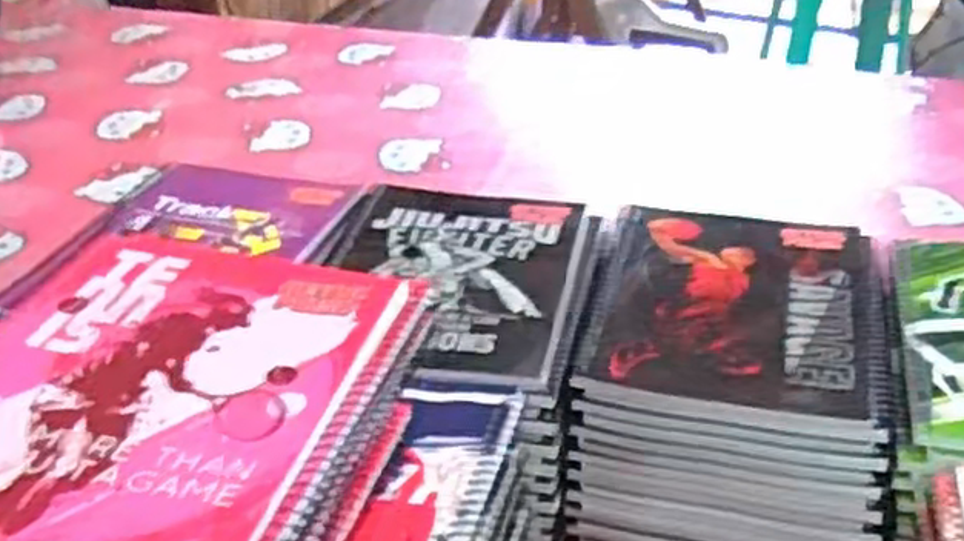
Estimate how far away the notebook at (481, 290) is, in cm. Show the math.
Endpoints: (319, 259), (593, 259)
True span: about 16.4 cm
Span in the image = 593 - 319 = 274 px
Focal length: about 1020 px
Depth = focal length * true span / span in the image = 1020 * 16.4 / 274 = 61.1 cm
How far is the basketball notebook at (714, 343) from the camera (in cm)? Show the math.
Endpoints: (576, 359), (890, 361)
True span: about 18.0 cm
Span in the image = sqrt((890 - 576)^2 + (361 - 359)^2) = 314 px
Depth = focal length * true span / span in the image = 1020 * 18.0 / 314 = 58.5 cm
